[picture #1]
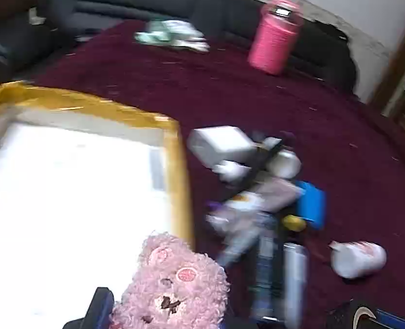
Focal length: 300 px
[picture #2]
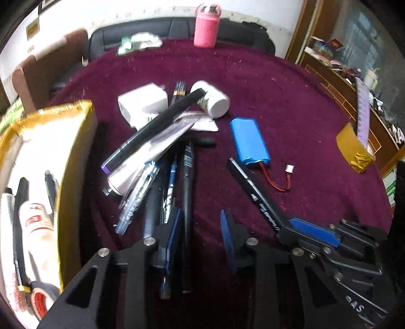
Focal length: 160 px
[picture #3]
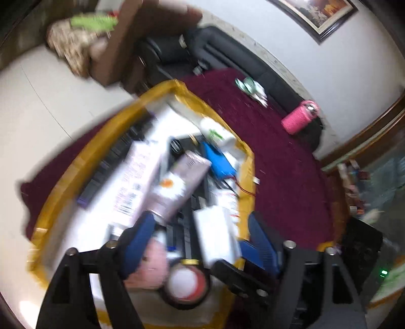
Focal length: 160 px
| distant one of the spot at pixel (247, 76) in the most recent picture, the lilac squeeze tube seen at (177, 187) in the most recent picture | the spot at pixel (247, 76) in the most recent picture |
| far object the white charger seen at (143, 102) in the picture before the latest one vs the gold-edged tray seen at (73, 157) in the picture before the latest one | the white charger |
